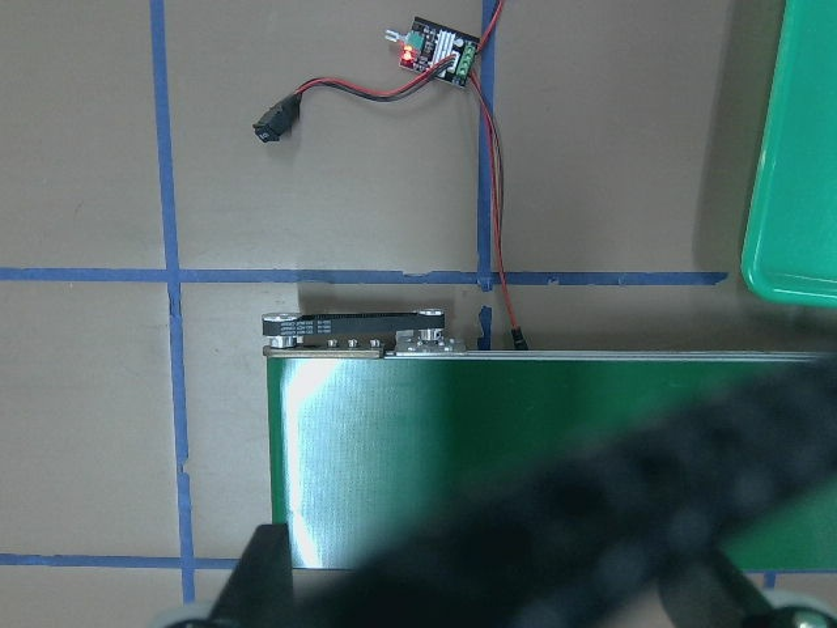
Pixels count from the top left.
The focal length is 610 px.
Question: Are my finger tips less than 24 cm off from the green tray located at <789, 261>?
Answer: Nope

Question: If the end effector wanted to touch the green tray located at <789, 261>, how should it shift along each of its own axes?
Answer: Right by 26.2 cm, up by 6.5 cm, forward by 30.9 cm

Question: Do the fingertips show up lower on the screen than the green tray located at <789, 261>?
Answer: Yep

